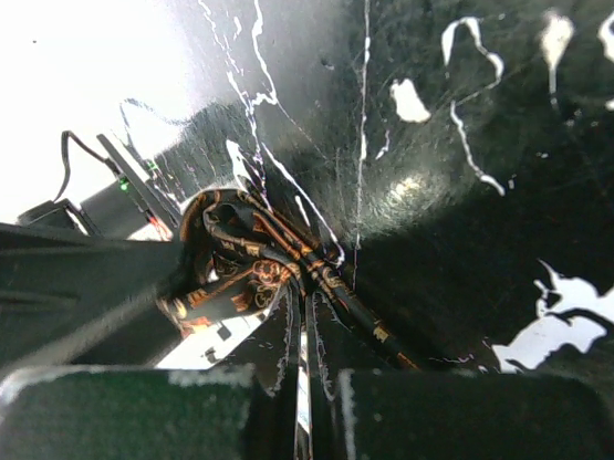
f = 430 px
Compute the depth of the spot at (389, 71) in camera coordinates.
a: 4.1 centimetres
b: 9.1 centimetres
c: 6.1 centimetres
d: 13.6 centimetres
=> c
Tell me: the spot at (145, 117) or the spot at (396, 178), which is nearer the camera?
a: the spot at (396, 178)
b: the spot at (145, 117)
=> a
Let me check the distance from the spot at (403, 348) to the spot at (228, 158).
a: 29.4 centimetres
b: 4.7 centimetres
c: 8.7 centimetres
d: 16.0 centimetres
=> c
